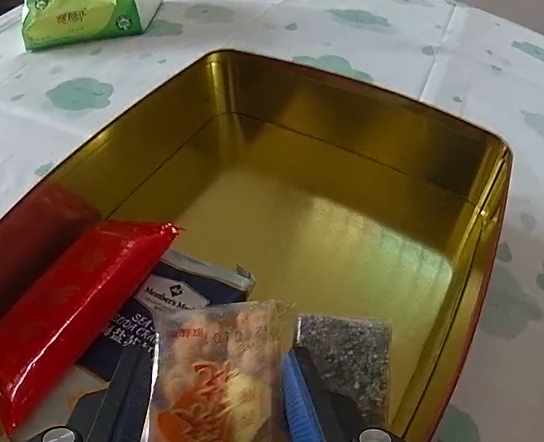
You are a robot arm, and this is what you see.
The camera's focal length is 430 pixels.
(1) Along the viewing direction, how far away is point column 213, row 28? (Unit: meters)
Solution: 0.379m.
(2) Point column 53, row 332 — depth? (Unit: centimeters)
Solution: 14.5cm.
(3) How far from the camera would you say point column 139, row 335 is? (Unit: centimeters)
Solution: 15.8cm.
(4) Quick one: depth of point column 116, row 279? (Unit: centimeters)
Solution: 16.1cm.
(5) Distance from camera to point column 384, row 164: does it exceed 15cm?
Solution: Yes.
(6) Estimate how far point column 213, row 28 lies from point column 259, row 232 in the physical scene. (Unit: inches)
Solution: 10.0in.
